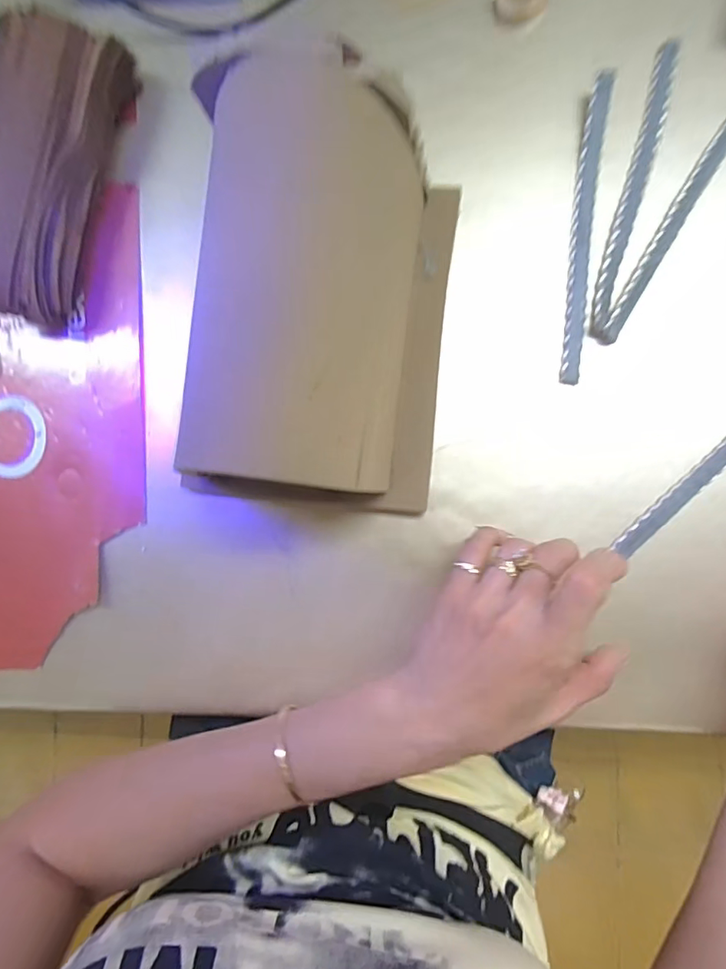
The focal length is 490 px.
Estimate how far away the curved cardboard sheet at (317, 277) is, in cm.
26.5
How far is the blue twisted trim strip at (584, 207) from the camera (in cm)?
31.1
